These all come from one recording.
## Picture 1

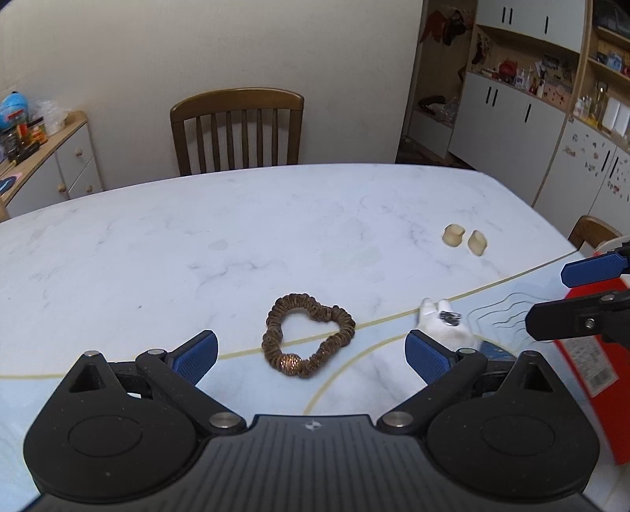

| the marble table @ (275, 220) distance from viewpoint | 34 cm |
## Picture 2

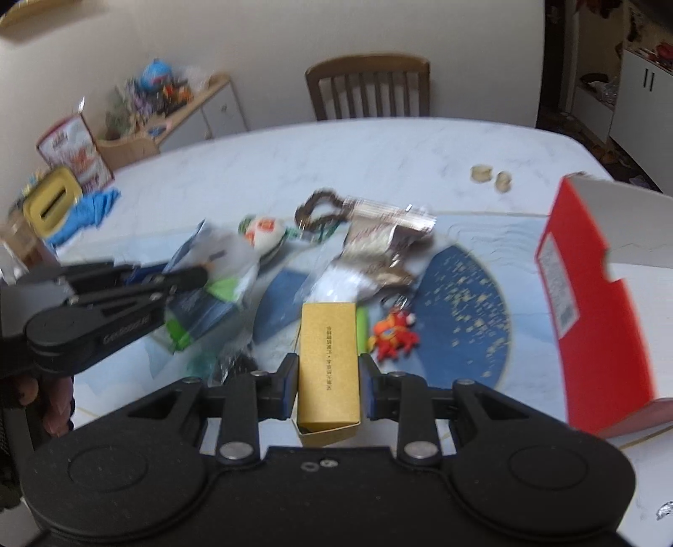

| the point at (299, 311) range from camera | 31 cm |
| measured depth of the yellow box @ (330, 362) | 14 cm |
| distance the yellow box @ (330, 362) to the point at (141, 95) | 130 cm |
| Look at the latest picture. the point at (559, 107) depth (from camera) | 200 cm |
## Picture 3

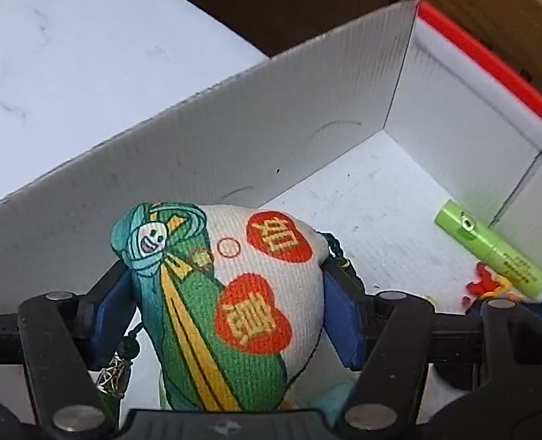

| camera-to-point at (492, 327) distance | 9 cm |
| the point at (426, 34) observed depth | 25 cm |
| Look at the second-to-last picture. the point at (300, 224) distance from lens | 37 cm |
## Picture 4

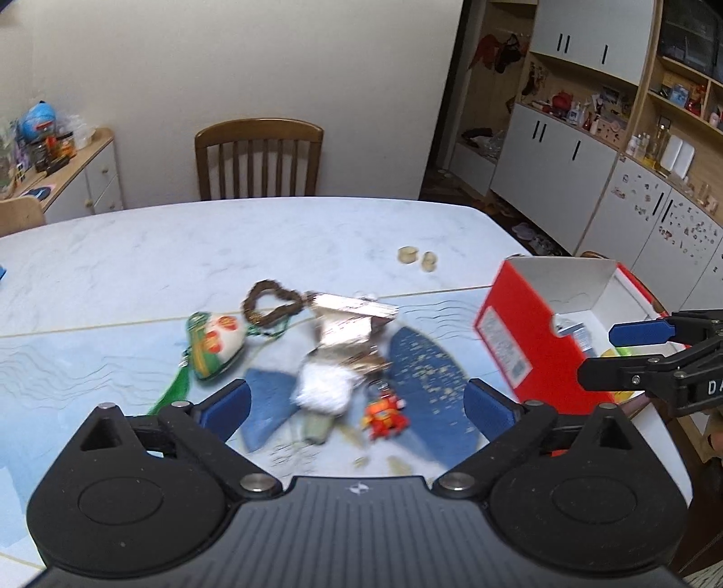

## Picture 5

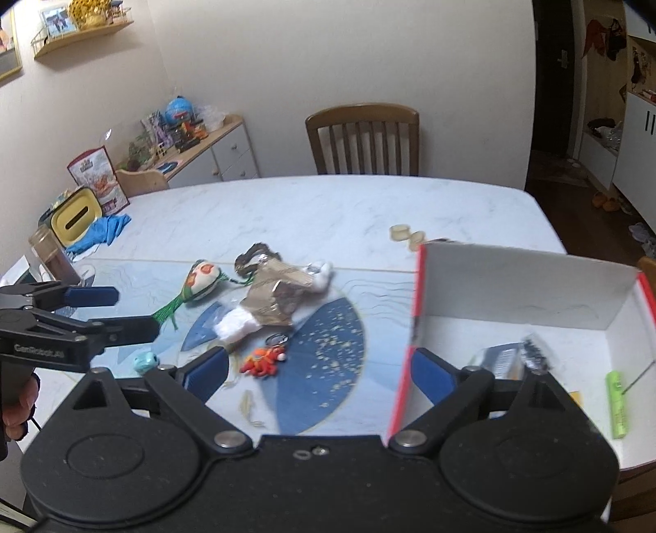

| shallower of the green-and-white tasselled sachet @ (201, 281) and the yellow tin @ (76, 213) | The green-and-white tasselled sachet |
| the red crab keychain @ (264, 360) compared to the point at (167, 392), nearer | The point at (167, 392) |
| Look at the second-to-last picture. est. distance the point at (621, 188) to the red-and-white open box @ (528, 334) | 192 cm |
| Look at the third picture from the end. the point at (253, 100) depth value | 22 cm |
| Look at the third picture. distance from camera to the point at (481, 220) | 30 cm |
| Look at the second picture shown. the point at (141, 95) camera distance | 88 cm |
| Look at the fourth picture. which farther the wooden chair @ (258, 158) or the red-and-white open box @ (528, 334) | The wooden chair |
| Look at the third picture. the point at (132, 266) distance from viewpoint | 14 cm |
